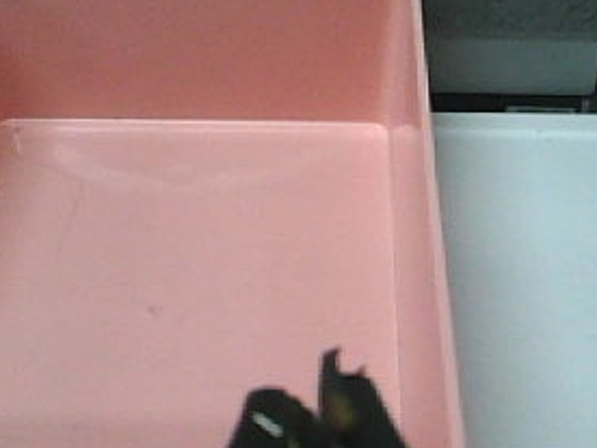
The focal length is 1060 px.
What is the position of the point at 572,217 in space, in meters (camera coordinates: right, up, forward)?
(0.137, 0.003, 0.534)

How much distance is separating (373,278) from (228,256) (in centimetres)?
7.0

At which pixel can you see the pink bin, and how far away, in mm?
[109,262], 507 mm

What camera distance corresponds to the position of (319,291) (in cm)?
49.4

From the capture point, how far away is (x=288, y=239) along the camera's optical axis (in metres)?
0.520

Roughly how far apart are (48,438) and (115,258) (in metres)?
0.105

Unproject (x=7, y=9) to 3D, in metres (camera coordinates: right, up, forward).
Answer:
(-0.152, 0.112, 0.551)

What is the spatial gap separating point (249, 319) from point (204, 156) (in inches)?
4.77

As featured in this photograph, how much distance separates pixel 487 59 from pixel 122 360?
26.9 cm

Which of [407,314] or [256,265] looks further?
[256,265]

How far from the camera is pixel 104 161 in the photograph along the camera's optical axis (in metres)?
0.567

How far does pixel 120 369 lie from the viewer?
0.459 meters

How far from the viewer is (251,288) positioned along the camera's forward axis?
49.5cm

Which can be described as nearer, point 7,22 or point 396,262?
point 396,262

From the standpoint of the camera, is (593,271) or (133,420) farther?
(593,271)

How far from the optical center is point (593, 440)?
43.3 centimetres

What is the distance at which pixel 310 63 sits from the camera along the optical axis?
56.6 cm

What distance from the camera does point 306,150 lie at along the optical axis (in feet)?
1.881
